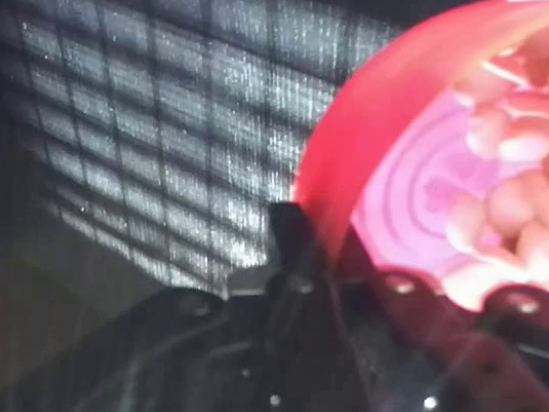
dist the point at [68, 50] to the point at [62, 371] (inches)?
About 22.0 inches.
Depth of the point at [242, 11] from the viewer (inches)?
The camera is 18.8 inches from the point at [242, 11].
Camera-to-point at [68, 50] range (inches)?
I'd estimate 24.4 inches.
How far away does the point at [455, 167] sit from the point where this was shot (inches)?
7.9 inches.
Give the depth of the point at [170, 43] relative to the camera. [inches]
Maybe 21.1 inches.
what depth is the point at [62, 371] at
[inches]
The depth is 4.0 inches.
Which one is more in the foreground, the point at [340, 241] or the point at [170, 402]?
The closer one is the point at [170, 402].
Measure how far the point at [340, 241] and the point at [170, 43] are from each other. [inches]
That's roughly 16.3 inches.
